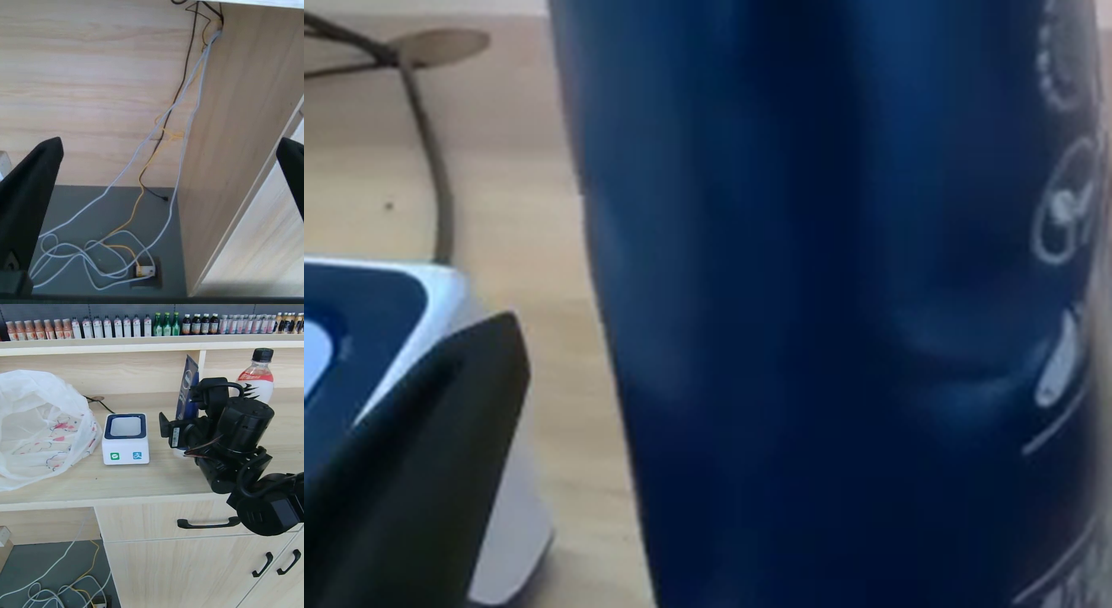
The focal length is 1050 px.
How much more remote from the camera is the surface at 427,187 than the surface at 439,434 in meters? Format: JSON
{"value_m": 0.284}

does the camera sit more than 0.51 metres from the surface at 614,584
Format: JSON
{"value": false}

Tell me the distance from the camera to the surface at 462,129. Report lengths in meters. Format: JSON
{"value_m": 0.419}

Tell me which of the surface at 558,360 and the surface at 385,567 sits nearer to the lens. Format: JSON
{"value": "surface at 385,567"}

